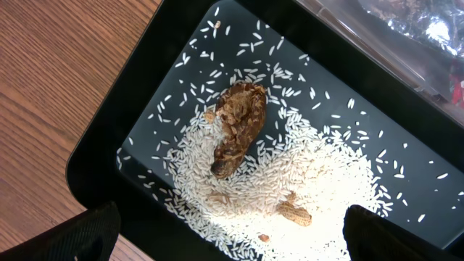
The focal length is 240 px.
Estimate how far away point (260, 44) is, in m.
0.167
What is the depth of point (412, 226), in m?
0.174
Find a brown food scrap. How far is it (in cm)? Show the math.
Position in the image: (241, 111)
Edge pixels: (235, 169), (243, 83)
Apparent size = sqrt((243 - 235)^2 + (169 - 83)^2) = 86 px
Physical size: about 5.8 cm
Depth = focal length * physical size / apparent size = 240 * 5.8 / 86 = 16.2 cm
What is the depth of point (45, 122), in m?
0.203
